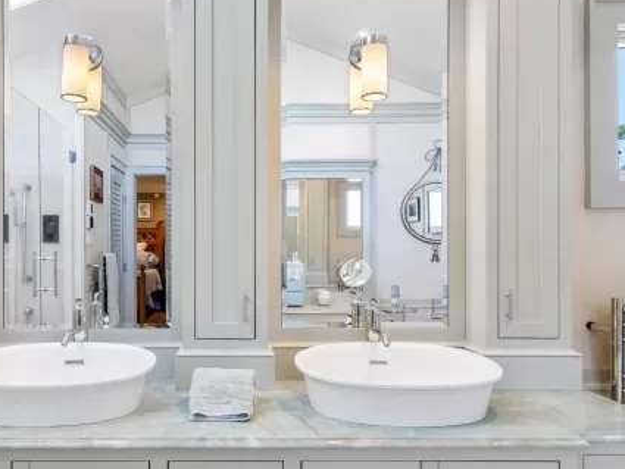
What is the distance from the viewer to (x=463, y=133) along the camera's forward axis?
218 centimetres

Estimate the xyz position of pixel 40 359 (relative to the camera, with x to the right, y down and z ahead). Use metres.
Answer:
(-0.93, 0.43, 1.72)

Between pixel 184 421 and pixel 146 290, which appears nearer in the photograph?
pixel 184 421

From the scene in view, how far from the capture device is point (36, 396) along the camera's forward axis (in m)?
1.36

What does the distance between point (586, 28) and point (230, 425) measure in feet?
6.39

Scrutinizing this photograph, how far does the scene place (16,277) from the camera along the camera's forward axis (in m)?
1.89

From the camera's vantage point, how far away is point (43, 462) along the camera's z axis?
4.38 feet

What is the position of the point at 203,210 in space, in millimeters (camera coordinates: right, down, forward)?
(-372, -79, 1800)

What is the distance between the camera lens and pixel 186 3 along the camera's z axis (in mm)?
1805

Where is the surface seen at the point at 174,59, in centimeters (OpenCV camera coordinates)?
(-52, -66, 199)

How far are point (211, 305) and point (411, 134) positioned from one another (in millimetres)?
1000

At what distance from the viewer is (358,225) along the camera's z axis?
2.13m

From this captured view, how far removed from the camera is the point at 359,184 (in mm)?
2121

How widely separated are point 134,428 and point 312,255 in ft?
3.04

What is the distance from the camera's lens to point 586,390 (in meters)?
2.19

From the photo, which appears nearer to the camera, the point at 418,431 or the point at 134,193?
the point at 418,431

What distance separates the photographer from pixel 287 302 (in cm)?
207

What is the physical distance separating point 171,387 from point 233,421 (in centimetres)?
41

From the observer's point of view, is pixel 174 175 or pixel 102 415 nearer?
pixel 102 415

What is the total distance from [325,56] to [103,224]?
105 cm

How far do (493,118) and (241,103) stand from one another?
2.86 ft
